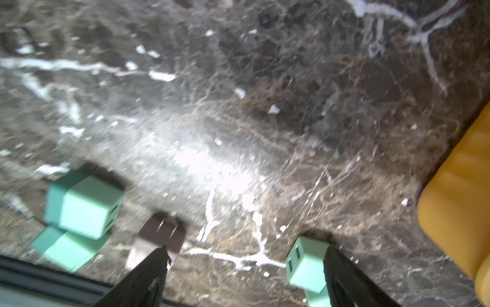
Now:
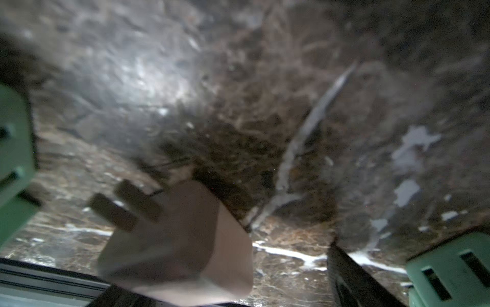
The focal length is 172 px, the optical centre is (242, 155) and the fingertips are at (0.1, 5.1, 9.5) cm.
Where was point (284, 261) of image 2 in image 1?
[225, 264]
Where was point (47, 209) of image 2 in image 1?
[112, 237]
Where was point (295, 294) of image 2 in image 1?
[242, 296]
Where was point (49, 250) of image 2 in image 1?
[102, 264]
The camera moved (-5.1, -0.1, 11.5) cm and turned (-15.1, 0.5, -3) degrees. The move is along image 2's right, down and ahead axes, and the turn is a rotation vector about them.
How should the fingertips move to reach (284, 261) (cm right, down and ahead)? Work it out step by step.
Match in image 1: (225, 264)
Lens distortion: small
With the camera's turn undone = (225, 264) rotated by (15.1, -0.5, 3) degrees = (222, 208)
Parallax in x = 222 − 284 = -62 px
Pixels from centre = 222 − 242 = -20 px
Depth = (focal length × move right − pixels from centre × move ahead) ÷ parallax = (172 × (-5.1) − (-20) × 11.5) ÷ (-62) = (-877.2 − (-230)) ÷ (-62) = -647.2 ÷ (-62) = 10.4 cm
Right of the camera ≈ 2.5 cm
Down from the camera ≈ 6.0 cm
Offset = (right, down, depth) − fingertips = (2.5, 6.0, 10.4) − (0.1, 5.1, 9.5) = (2.4, 0.9, 0.9) cm
If I closed now, would that point be between the fingertips? maybe
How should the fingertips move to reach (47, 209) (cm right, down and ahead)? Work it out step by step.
Match in image 1: (112, 237)
Lens distortion: small
With the camera's turn undone = (112, 237) rotated by (15.1, -0.5, 3) degrees = (117, 181)
Parallax in x = 117 − 47 = 70 px
Pixels from centre = 117 − 242 = -125 px
Depth = (focal length × move right − pixels from centre × move ahead) ÷ parallax = (172 × (-5.1) − (-125) × 11.5) ÷ 70 = (-877.2 − (-1437.5)) ÷ 70 = 560.3 ÷ 70 = 8.0 cm
Right of the camera ≈ -9.2 cm
Down from the camera ≈ 2.3 cm
Offset = (right, down, depth) − fingertips = (-9.2, 2.3, 8.0) − (0.1, 5.1, 9.5) = (-9.3, -2.8, -1.5) cm
If I closed now, would that point be between the fingertips? no
